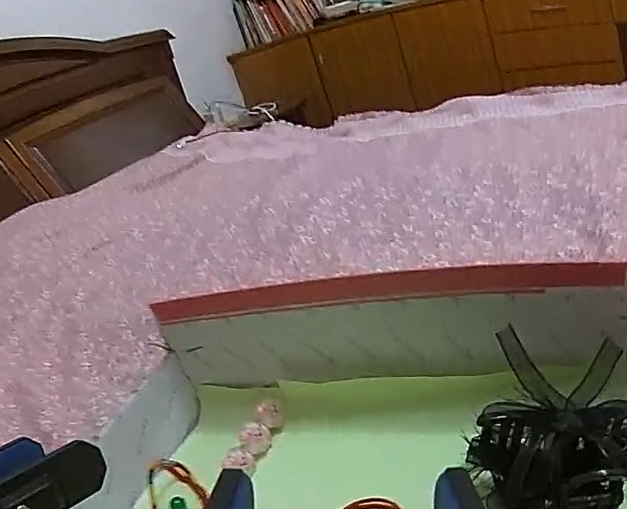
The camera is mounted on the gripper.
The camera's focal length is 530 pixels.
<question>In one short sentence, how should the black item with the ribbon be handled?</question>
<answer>It should be grasped gently so that its ribbon is not pulled or crushed.</answer>
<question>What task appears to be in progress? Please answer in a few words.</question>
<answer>Handling small accessories in a box</answer>
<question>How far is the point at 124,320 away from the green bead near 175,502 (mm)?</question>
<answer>roughly 256 mm</answer>
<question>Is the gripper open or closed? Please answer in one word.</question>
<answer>Open</answer>
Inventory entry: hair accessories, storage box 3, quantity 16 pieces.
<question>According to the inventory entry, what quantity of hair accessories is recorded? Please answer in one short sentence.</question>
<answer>The recorded quantity is 16 pieces.</answer>
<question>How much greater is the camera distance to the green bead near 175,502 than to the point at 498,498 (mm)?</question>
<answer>roughly 62 mm</answer>
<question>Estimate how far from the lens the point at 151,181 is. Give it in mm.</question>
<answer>roughly 1023 mm</answer>
